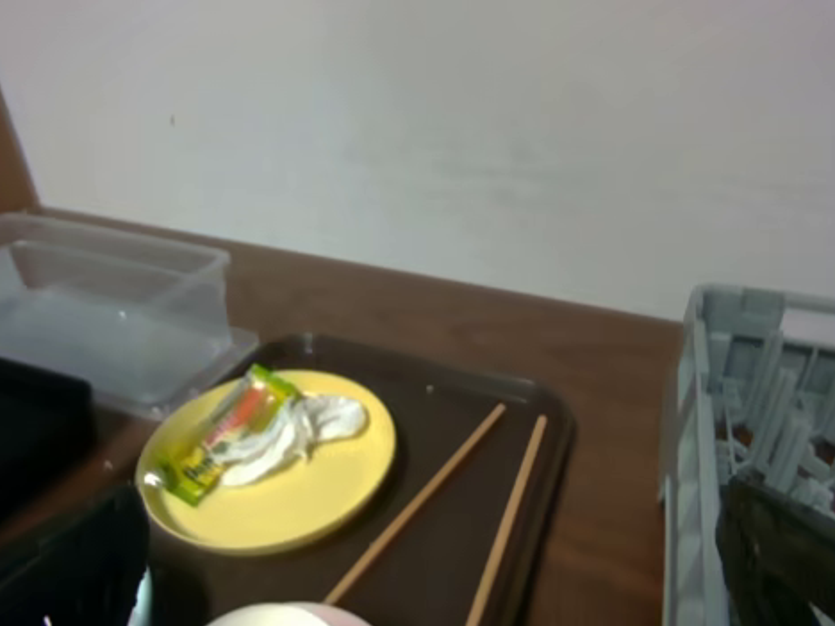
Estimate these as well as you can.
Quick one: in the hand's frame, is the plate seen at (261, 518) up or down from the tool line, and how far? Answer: 217 mm down
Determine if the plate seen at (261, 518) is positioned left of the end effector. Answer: yes
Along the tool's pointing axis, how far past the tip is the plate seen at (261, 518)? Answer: approx. 230 mm
